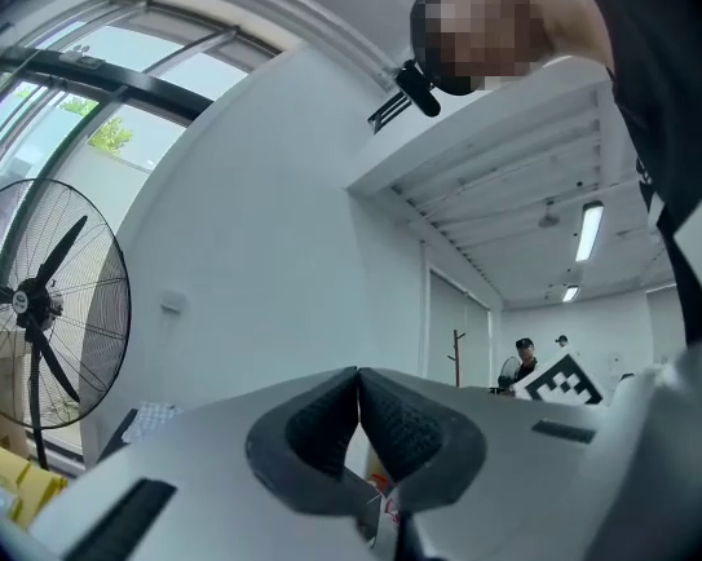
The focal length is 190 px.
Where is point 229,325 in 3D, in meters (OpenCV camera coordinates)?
(-0.741, 0.279, 1.083)

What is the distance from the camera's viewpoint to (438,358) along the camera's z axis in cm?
259.7

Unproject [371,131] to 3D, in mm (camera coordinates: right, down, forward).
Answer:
(248, -1880, 2055)

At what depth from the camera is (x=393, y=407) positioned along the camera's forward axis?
0.075 m

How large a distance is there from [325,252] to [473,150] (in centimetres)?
188.7

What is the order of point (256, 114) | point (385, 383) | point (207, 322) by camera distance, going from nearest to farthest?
point (385, 383) < point (207, 322) < point (256, 114)

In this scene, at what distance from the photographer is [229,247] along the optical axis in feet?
3.679

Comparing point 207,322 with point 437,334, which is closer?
point 207,322

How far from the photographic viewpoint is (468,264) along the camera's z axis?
3.362 metres

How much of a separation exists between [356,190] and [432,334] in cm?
209.6

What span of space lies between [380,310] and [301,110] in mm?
2141

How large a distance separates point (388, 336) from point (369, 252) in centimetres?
85.8

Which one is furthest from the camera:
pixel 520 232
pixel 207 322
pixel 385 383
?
pixel 520 232

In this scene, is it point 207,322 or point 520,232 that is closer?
point 207,322

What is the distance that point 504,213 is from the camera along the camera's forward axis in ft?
7.191

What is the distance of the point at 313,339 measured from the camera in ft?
4.641

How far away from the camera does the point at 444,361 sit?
2.672m

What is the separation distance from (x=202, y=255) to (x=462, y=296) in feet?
11.830

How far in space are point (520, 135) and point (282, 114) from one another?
7.613ft

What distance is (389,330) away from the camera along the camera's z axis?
191.9 cm

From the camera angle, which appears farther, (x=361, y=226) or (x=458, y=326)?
(x=458, y=326)

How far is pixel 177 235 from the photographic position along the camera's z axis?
36.67 inches

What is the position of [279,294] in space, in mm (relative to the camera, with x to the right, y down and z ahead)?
(-487, 96, 1301)
